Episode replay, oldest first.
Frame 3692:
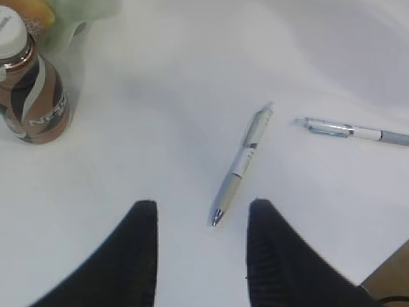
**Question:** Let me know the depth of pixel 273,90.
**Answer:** 481 millimeters

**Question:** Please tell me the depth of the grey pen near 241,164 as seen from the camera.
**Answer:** 439 millimeters

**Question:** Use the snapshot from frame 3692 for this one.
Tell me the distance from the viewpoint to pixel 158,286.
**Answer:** 402 millimeters

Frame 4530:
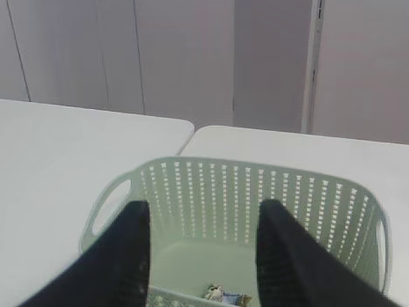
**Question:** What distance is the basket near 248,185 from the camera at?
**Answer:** 405 millimeters

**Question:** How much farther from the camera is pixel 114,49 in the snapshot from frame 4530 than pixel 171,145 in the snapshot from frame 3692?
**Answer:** 1139 millimeters

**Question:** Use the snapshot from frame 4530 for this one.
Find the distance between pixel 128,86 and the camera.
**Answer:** 1735 millimeters

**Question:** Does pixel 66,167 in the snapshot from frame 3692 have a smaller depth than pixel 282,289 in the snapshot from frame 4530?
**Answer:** no

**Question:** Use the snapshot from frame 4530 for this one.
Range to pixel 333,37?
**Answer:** 1283 millimeters

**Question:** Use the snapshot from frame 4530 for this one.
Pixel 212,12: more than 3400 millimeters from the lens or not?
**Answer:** no

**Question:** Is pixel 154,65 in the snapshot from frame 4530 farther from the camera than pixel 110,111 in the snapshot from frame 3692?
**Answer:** yes

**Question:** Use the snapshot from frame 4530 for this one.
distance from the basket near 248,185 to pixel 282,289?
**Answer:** 312 millimeters

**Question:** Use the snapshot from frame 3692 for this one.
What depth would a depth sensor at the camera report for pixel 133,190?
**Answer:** 422 millimeters

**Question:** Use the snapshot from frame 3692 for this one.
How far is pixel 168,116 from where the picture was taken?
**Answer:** 451 millimeters

